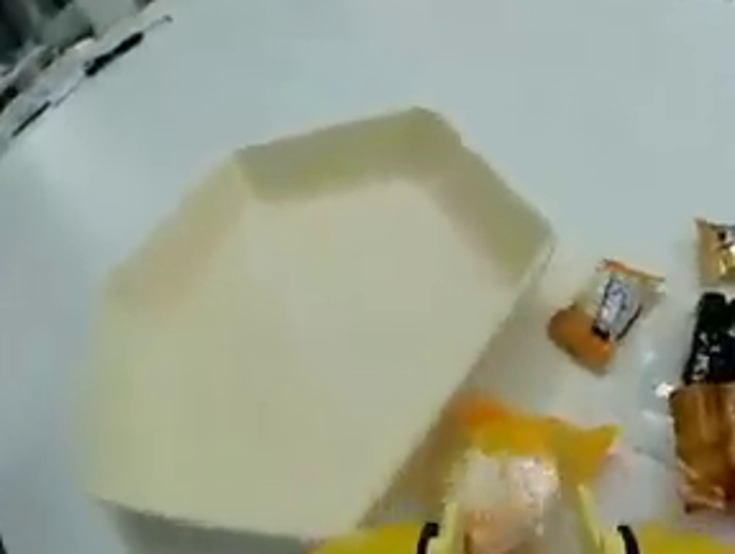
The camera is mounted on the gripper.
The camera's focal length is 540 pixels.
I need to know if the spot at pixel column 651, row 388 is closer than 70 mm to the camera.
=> No.
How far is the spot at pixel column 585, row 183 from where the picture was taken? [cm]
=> 22.5 cm.
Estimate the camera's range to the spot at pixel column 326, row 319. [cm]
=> 22.5 cm.
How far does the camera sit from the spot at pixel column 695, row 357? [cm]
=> 14.6 cm.
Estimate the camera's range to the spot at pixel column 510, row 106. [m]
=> 0.290 m.
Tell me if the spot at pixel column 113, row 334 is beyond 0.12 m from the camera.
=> Yes.
